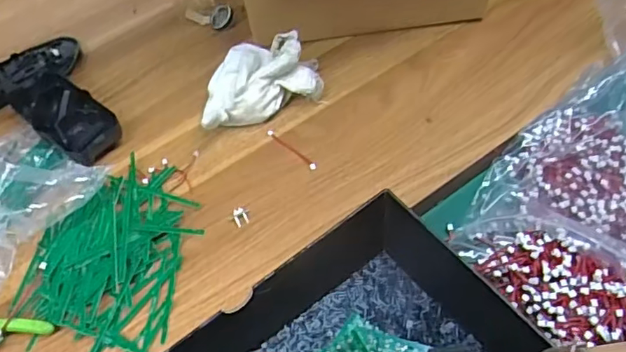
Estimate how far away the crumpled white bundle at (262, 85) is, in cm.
48.5
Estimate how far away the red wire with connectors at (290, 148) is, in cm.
47.2
